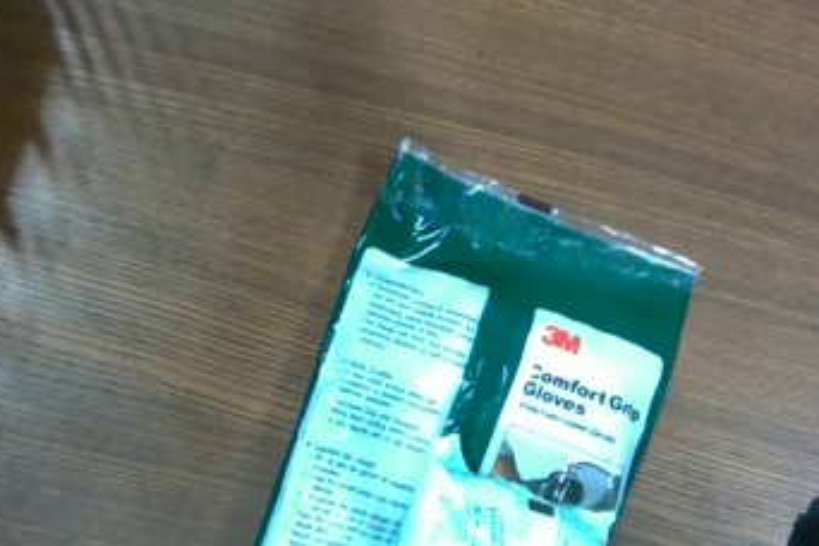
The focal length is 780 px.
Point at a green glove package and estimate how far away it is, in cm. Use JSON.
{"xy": [499, 350], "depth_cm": 30.0}
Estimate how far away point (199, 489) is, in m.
0.295
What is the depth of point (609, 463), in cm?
30.1
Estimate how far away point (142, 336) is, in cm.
29.9
